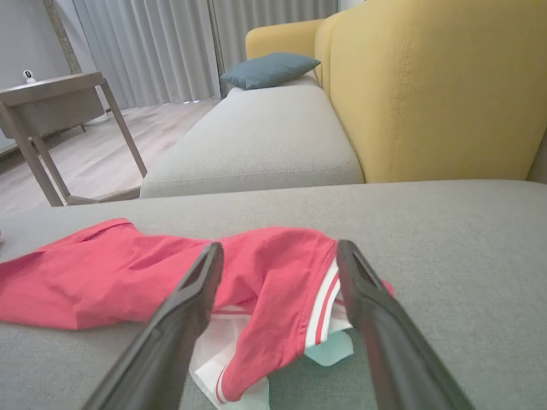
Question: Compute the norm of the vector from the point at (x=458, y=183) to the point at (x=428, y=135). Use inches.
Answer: 4.3 in

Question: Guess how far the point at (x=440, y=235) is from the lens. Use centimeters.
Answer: 32.3 cm

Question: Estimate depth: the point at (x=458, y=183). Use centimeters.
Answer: 46.9 cm

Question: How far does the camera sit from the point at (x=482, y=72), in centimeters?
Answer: 46.3 cm

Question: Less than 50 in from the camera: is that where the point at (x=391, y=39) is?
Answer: yes

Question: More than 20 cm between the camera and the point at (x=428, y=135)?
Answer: yes

